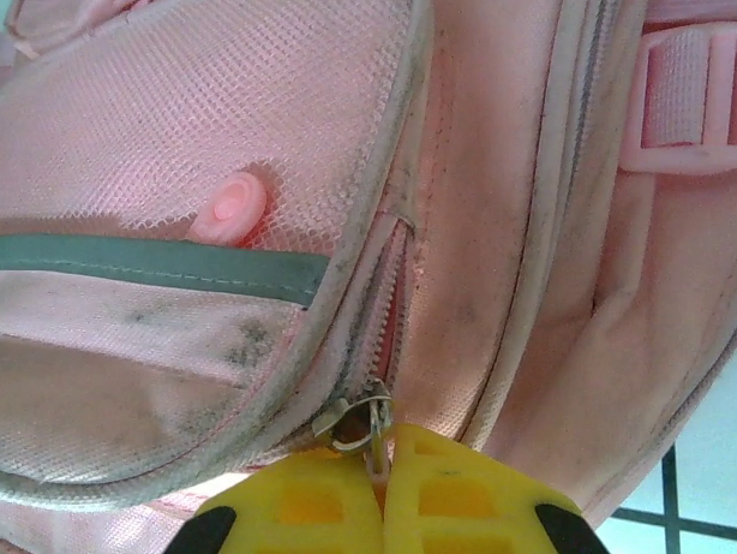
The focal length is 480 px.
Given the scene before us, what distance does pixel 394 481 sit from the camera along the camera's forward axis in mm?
69

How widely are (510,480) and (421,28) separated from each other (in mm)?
83

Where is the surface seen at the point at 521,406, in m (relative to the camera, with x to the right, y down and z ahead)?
(0.040, 0.034, 0.124)

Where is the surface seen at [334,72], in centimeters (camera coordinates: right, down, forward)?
(-0.7, -4.3, 9.9)

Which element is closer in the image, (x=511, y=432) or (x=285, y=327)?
(x=285, y=327)

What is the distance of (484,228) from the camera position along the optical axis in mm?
114

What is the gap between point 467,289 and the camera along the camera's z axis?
0.376 ft

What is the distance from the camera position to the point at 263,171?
9.9 centimetres

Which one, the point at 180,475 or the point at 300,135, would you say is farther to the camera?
the point at 300,135

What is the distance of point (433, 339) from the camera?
11.5cm

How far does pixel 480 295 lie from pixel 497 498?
0.057 metres

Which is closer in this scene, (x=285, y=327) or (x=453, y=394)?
(x=285, y=327)

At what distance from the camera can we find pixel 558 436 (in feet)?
0.387

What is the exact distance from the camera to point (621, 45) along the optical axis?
11.0 centimetres

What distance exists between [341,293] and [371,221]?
1.5 cm

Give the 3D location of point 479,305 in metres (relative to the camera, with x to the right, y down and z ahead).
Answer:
(0.027, 0.007, 0.115)

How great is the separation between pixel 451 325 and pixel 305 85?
64 millimetres

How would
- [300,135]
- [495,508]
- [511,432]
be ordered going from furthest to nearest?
[511,432]
[300,135]
[495,508]

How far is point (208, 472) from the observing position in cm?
7.7

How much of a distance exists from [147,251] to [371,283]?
0.051m

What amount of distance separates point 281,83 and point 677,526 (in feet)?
0.577

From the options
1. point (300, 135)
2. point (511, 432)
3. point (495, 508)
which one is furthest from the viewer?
point (511, 432)

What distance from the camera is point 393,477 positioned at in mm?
70
